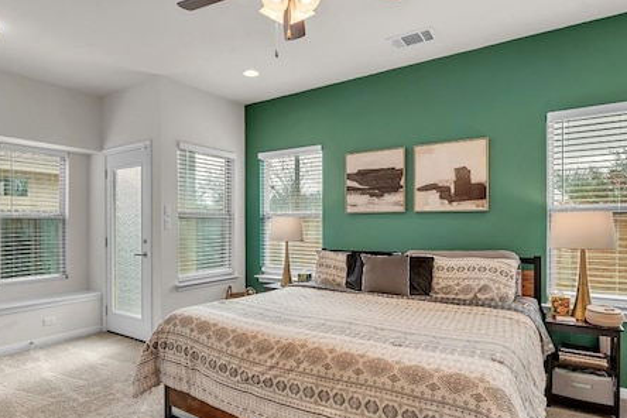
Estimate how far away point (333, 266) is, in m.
3.81
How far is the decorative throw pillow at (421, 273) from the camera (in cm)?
327.3
